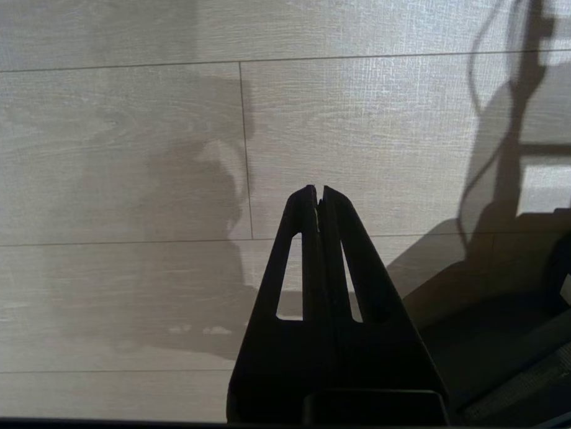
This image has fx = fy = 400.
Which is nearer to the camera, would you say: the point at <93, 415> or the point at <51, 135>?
point at <51, 135>
